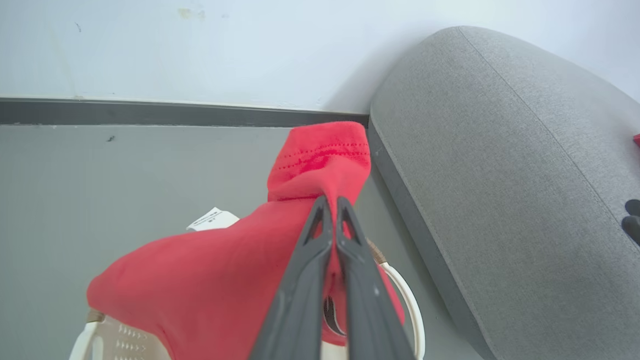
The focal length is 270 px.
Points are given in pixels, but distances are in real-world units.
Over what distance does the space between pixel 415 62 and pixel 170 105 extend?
1.392ft

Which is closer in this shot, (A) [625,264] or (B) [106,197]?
(A) [625,264]

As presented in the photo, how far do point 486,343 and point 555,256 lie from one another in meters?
0.173

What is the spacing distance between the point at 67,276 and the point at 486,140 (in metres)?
0.578

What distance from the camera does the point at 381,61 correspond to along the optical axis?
1.731 feet

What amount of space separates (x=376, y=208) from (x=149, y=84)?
468 millimetres

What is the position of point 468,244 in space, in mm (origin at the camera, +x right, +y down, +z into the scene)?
(224, 97, 383)

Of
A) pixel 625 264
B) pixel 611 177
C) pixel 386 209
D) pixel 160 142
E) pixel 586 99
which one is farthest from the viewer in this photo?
pixel 386 209

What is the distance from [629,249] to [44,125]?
0.791 metres

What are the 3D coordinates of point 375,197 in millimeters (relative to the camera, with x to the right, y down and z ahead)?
(126, 39, 591)

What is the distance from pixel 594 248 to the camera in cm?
26.7

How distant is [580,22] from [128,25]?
0.885 metres

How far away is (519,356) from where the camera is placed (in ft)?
1.082

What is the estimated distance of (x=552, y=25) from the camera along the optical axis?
557 mm

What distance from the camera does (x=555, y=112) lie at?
32.7 centimetres

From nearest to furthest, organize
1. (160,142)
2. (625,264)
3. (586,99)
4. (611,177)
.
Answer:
(625,264), (611,177), (586,99), (160,142)

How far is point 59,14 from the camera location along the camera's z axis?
1.023 feet

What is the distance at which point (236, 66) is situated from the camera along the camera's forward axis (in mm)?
445

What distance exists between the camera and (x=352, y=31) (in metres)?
0.455

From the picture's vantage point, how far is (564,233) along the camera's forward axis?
0.288m

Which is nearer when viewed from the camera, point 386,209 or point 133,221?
point 133,221

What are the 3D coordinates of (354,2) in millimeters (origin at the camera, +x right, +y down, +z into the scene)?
(53, -271, 413)

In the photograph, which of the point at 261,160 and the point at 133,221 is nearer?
the point at 133,221
